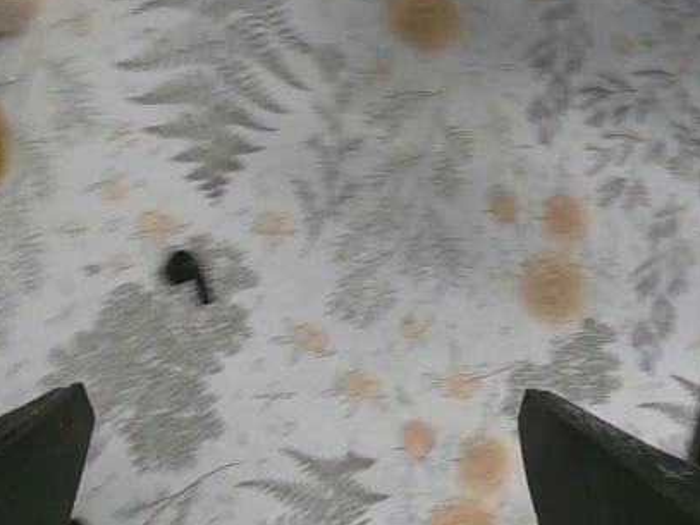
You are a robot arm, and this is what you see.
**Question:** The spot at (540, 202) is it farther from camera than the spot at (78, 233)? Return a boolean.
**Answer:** true

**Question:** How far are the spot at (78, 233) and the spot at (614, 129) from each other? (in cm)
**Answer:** 31.2

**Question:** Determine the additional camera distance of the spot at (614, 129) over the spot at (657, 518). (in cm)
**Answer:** 36.4

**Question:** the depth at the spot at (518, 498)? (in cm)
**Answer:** 39.3

